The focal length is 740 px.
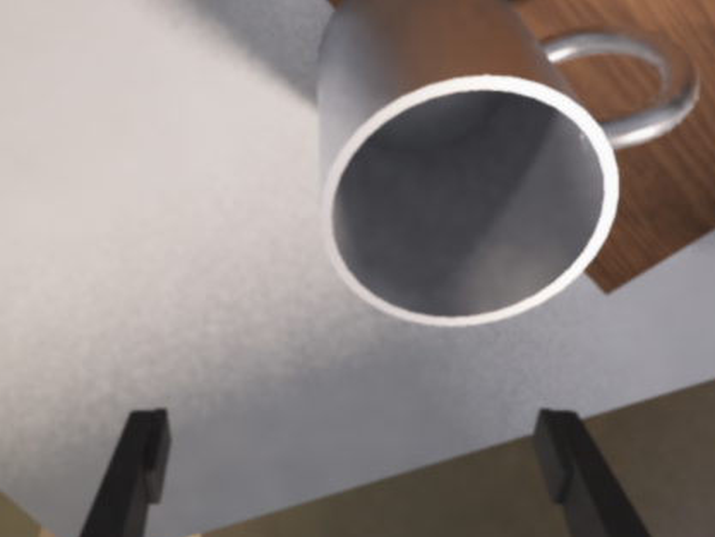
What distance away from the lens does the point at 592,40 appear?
9.98 inches

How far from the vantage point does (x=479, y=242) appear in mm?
253

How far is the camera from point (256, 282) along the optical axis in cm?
35.0

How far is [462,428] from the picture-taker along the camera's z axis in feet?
1.373

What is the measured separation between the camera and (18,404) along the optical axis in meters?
0.391

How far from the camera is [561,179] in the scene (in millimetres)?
236

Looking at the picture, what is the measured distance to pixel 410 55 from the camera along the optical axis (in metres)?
0.198

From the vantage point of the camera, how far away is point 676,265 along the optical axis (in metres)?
0.356

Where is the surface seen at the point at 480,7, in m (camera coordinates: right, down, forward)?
(0.037, -0.079, 0.226)

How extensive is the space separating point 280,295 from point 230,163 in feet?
0.246

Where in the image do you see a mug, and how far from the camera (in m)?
(468, 160), 0.293 m

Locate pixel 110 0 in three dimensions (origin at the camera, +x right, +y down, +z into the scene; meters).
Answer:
(-0.092, -0.100, 0.266)
